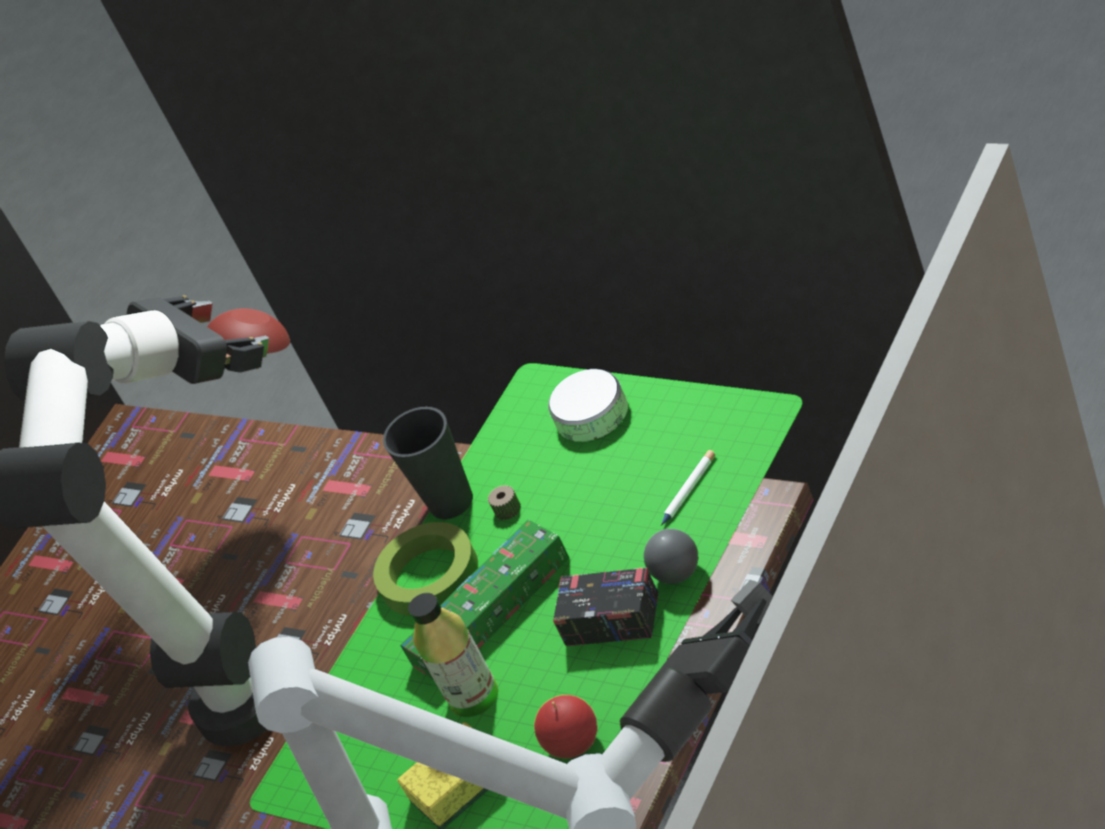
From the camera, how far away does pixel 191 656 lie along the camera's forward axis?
2.49 m

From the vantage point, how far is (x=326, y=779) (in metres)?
2.20

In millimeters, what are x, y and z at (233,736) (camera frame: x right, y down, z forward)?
(-331, 334, 2551)

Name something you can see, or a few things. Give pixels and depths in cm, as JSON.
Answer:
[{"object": "box", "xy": [606, 607], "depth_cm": 247.1}]

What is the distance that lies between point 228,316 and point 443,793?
0.60 metres

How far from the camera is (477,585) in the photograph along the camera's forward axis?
2561 millimetres

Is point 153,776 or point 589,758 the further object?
point 153,776

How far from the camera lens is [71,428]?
2.34m

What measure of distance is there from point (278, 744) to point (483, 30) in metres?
0.82

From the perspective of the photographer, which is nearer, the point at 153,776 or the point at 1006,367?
the point at 1006,367

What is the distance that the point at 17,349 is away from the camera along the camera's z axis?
2.48 meters

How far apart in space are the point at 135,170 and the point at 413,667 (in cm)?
283.0

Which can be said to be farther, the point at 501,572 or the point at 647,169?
the point at 647,169

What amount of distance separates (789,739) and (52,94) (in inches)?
158.44

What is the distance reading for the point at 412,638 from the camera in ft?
8.33

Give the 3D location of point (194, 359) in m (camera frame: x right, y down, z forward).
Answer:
(-0.371, -0.057, 2.547)

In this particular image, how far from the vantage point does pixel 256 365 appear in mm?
2597

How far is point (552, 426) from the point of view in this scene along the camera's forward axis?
275.1 cm
